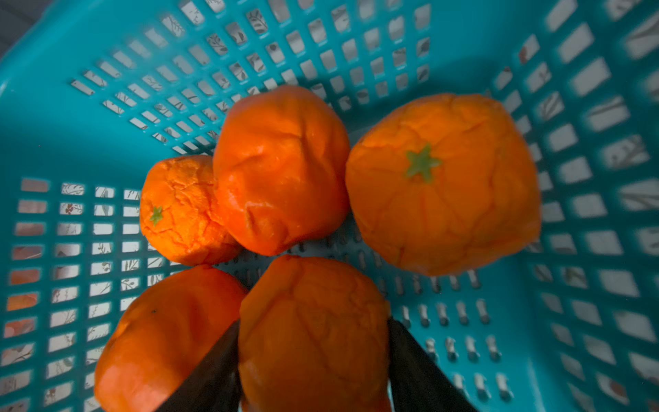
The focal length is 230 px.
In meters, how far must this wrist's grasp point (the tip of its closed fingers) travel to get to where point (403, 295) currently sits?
0.053

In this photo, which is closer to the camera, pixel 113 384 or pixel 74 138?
pixel 113 384

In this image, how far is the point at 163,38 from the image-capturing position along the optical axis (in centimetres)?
10.0

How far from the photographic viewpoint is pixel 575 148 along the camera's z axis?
0.072 meters

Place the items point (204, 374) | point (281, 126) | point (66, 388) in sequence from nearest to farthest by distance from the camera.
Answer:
1. point (204, 374)
2. point (281, 126)
3. point (66, 388)

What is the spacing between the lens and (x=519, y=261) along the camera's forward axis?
0.103 meters

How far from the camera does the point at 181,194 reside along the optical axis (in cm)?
12.5

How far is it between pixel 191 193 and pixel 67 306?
0.082m

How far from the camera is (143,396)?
9.0 cm

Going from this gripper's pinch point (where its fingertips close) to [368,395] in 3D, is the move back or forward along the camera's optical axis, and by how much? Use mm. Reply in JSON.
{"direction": "back", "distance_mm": 27}

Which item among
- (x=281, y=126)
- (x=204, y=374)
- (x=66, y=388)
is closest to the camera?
(x=204, y=374)

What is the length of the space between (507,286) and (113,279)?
21.0 centimetres

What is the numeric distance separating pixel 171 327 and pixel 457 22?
170mm

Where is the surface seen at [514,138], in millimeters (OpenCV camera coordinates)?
(60, -18, 71)

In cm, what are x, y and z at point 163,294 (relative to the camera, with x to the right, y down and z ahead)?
(-7.1, 3.9, 10.5)

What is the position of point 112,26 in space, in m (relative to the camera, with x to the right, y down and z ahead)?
(-0.085, -0.068, 0.095)

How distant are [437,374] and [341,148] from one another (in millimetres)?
78

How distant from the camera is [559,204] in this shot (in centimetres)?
8.0

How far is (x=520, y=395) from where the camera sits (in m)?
0.101

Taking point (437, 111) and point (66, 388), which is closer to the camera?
point (437, 111)

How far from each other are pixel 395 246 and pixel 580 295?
0.064 metres

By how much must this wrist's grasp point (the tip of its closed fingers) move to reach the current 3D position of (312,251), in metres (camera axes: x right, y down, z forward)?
(-0.005, -0.022, 0.051)

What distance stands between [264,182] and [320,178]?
0.072ft

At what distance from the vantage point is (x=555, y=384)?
95 millimetres

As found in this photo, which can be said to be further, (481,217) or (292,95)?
(292,95)

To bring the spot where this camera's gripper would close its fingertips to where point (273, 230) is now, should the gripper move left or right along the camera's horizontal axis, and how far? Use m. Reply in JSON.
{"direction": "left", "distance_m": 0.019}

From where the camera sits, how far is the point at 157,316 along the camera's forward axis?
99 millimetres
